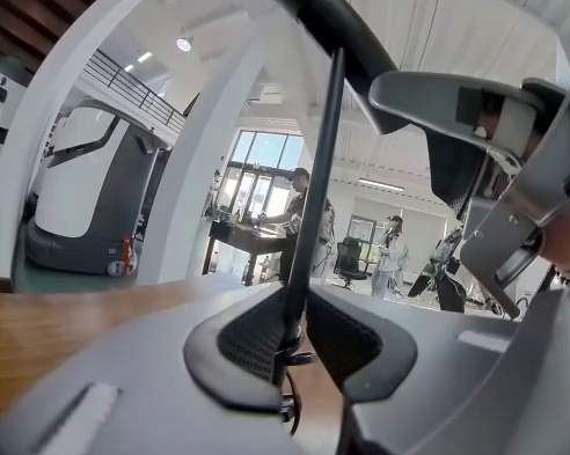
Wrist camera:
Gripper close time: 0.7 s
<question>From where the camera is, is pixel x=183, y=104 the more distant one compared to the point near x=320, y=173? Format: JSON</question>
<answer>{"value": true}</answer>
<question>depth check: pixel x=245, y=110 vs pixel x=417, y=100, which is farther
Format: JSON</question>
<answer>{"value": "pixel x=245, y=110"}</answer>
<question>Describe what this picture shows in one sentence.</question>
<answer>A close-up wide-angle view past gripper jaws and a dark rod into a bright, high-ceilinged workspace with people, a table and equipment in the background.</answer>
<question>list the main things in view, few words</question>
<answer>Gripper jaws, black rod, people, table, office chair, windows, grey and white machine</answer>
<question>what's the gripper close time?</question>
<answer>The gripper close time is 0.7 s.</answer>
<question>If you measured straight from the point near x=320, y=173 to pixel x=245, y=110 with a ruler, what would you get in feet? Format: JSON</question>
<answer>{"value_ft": 25}</answer>
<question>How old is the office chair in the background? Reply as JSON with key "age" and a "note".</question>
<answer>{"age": null, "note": "can't tell the chair's age from a photo"}</answer>
